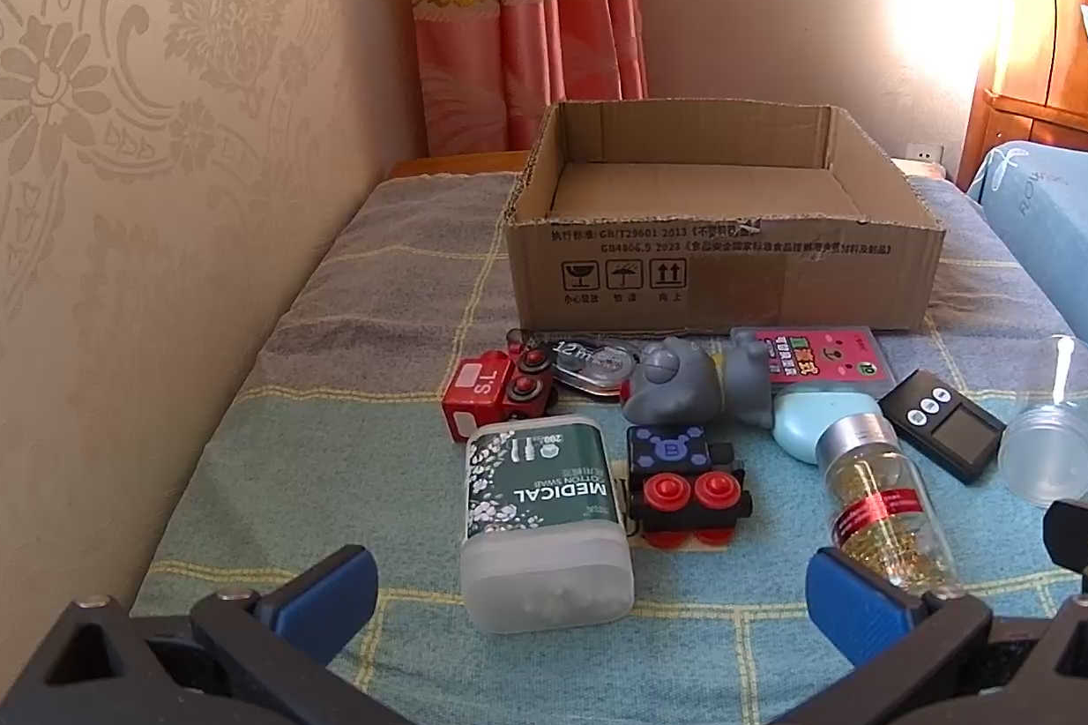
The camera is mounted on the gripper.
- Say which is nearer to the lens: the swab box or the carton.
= swab box
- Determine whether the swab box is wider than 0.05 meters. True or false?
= True
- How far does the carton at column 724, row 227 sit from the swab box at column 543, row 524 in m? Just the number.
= 0.190
